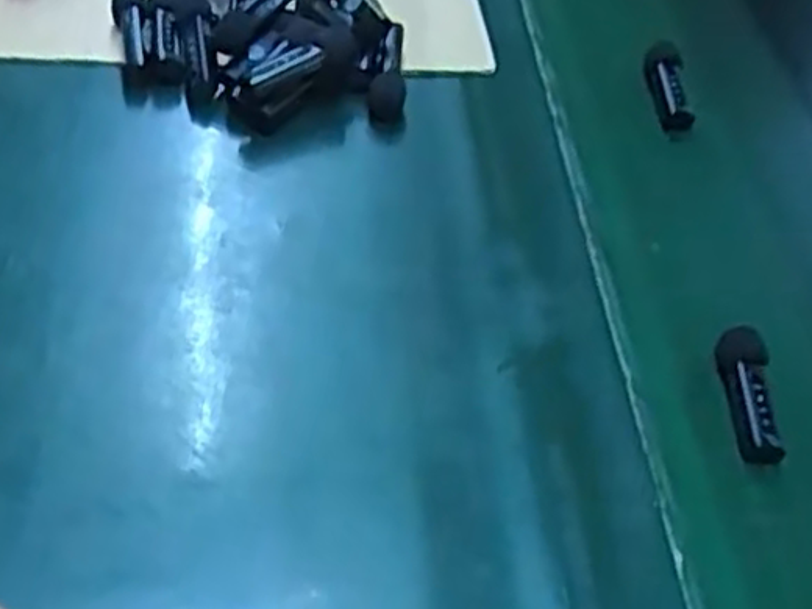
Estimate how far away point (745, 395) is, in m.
0.423
